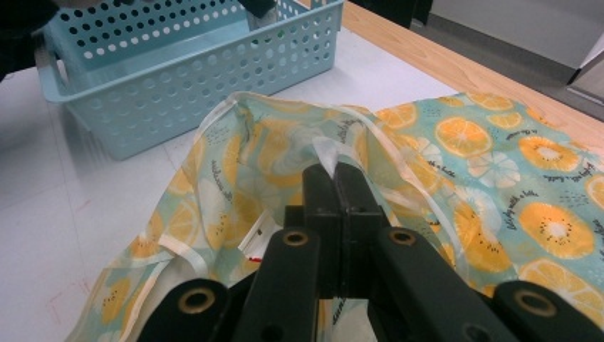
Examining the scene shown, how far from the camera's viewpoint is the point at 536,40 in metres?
1.335

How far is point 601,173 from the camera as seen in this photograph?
25.6cm

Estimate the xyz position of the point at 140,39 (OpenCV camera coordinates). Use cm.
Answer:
(-21.8, -17.7, 41.5)

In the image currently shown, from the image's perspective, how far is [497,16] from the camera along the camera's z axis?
1413 mm

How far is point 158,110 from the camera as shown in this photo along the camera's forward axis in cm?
28.5

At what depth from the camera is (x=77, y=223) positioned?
26.0 centimetres

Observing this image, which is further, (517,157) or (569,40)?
(569,40)

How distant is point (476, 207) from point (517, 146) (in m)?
0.085

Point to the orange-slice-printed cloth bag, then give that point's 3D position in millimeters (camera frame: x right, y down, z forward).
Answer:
[492, 177], at (161, 6, 260)

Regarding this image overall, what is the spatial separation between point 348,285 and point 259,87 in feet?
0.945

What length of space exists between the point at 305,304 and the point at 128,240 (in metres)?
0.241

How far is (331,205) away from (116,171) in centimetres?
27.9

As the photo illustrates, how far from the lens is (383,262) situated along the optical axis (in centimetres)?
6.7

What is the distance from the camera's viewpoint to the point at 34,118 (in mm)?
350

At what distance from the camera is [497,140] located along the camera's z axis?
287 mm

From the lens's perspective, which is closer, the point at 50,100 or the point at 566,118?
the point at 50,100

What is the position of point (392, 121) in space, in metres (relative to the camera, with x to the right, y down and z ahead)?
(0.090, -0.048, 0.306)

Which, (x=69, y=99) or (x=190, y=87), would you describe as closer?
(x=69, y=99)
